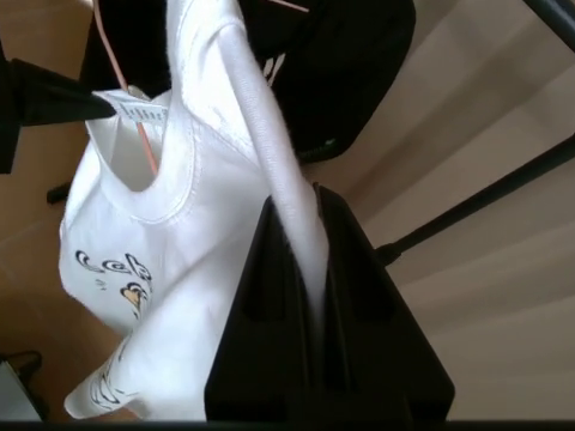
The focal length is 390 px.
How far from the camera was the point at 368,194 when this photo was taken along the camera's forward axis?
1121 millimetres

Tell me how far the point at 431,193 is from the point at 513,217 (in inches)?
7.36

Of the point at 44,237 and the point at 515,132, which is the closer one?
the point at 515,132

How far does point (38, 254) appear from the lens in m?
1.082

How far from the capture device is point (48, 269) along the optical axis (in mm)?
1077

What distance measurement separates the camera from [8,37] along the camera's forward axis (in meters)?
1.320

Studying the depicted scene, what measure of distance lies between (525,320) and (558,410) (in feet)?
1.168

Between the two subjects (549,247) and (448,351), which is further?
(448,351)

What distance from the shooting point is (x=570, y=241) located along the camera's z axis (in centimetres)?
80.8

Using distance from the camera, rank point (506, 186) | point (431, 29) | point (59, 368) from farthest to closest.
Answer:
point (59, 368), point (431, 29), point (506, 186)

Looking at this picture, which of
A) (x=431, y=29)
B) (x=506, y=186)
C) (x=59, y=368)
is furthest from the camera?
(x=59, y=368)

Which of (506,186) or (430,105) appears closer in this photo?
(506,186)

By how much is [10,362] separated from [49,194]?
0.529 m

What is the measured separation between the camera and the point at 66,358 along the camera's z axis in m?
1.013

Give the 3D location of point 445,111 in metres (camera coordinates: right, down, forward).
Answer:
(0.328, -0.215, 0.809)

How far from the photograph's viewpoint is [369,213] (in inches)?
46.18

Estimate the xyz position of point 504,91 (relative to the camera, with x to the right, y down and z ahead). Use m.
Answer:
(0.393, -0.224, 0.702)

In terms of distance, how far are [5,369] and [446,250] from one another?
1.080 m

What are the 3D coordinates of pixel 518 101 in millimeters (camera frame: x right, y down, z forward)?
(415, -206, 699)

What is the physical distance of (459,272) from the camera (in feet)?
3.511

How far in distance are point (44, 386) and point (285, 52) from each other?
101.1cm

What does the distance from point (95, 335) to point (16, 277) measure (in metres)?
0.274

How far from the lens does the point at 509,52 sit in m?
0.654
